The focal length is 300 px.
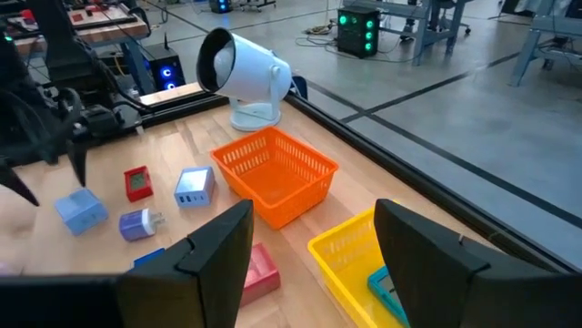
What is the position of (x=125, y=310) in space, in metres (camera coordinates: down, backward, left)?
(0.019, -0.038, 0.021)

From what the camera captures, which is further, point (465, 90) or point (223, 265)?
point (465, 90)

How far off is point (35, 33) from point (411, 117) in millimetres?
2380

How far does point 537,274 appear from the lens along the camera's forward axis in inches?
2.20

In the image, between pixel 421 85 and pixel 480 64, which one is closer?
pixel 421 85

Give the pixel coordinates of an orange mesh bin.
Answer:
(275, 171)

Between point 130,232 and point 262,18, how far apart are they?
18.214 feet

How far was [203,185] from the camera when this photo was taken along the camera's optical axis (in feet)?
1.342

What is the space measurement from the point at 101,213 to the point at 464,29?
15.652 feet

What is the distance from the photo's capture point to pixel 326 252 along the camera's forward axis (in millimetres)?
295

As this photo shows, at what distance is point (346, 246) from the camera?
1.004 feet

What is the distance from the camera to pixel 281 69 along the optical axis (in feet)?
1.770

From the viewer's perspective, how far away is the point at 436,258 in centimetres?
6.9

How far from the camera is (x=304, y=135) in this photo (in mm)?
552

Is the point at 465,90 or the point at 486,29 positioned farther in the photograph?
the point at 486,29

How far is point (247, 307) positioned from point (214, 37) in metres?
0.431

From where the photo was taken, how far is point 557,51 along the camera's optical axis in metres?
2.436

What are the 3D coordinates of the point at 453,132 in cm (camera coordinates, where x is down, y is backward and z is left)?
(-20.8, -206.4, -115.0)

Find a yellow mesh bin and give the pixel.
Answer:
(350, 264)
